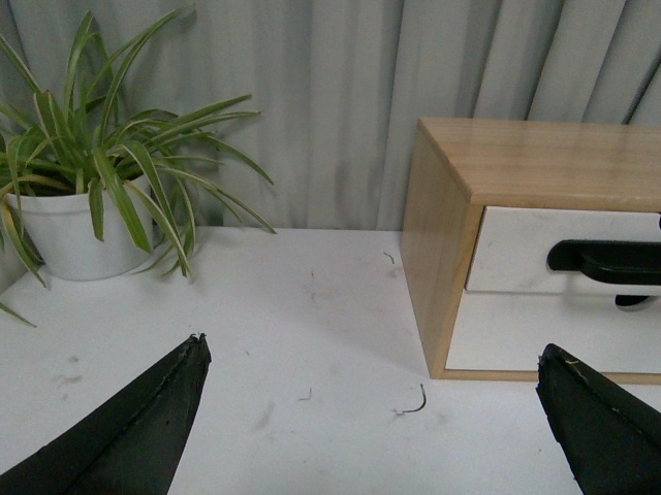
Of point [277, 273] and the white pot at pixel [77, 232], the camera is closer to the white pot at pixel [77, 232].
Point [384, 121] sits 0.595 m from the camera.
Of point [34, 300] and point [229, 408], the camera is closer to point [229, 408].
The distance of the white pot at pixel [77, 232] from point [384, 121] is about 0.428 m.
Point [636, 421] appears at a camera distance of 0.073 m.
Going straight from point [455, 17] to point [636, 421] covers 0.549 m.
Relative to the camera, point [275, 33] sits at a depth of 0.533 m.
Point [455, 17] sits 0.505 m from the camera.
